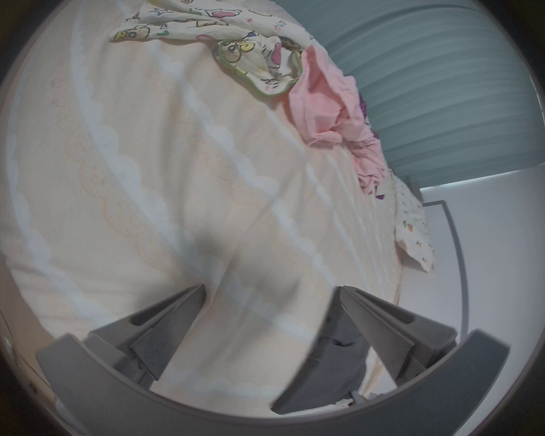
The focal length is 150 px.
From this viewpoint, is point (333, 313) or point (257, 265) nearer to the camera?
point (257, 265)

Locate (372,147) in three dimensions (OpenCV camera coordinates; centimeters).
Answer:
(24.5, -17.3, 29.6)

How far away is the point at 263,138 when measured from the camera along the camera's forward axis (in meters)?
0.14

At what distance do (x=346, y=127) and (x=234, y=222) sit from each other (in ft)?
0.76

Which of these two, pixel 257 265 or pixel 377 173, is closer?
pixel 257 265

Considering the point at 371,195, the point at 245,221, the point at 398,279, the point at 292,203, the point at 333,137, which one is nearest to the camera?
the point at 245,221

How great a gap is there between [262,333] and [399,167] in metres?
1.84

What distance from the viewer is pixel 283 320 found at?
12.4cm

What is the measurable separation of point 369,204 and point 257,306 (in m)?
0.39

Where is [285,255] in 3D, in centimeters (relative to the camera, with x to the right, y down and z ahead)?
(1.3, 3.5, 13.6)

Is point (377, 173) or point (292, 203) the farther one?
point (377, 173)

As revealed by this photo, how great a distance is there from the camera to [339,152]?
258 millimetres

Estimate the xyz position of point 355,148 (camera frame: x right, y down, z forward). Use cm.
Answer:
(20.4, -17.0, 31.0)

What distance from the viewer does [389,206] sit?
636 mm

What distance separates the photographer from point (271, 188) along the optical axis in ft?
0.44

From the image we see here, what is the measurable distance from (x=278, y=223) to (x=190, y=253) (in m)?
0.08

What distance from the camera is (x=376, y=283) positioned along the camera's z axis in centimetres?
35.1

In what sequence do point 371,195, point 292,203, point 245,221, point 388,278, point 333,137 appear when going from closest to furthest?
point 245,221 < point 292,203 < point 333,137 < point 371,195 < point 388,278

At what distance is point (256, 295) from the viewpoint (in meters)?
0.11

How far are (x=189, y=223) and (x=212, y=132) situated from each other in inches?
2.84

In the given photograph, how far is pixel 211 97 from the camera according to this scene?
0.10 meters

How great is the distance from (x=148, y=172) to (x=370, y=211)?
43.4cm

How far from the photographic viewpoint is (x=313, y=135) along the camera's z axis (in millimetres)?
167
